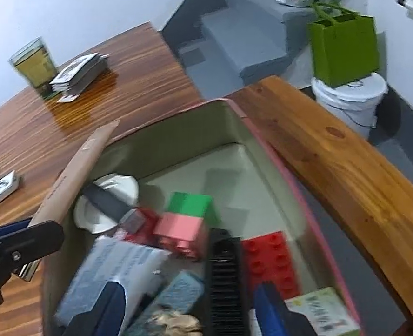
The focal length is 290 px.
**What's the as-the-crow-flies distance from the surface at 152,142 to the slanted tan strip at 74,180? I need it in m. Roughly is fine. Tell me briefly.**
That's roughly 0.10 m.

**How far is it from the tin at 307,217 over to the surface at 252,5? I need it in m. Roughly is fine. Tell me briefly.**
Around 1.45 m.

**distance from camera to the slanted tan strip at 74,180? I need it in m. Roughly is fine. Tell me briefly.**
The depth is 0.18 m.

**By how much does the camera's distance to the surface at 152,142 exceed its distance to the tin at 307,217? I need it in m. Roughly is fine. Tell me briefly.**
My estimate is 0.11 m.

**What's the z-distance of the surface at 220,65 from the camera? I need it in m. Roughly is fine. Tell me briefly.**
Depth: 1.56 m.

